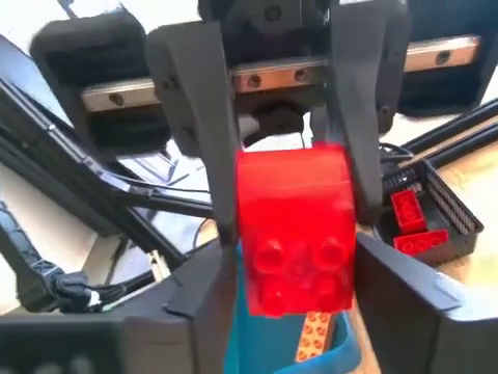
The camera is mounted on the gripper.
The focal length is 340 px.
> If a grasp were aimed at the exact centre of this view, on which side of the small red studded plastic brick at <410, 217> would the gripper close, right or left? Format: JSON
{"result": "left"}
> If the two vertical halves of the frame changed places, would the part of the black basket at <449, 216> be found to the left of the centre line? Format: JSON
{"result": "yes"}
